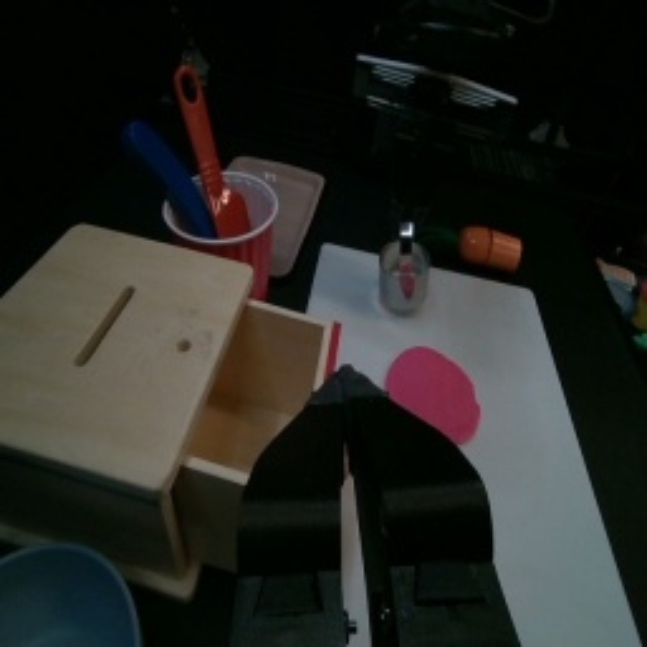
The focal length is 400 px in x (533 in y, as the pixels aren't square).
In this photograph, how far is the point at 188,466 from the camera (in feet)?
0.653

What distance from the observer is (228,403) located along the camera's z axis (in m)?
0.325

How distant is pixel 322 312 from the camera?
0.415 metres

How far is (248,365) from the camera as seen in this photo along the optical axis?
30.6 centimetres
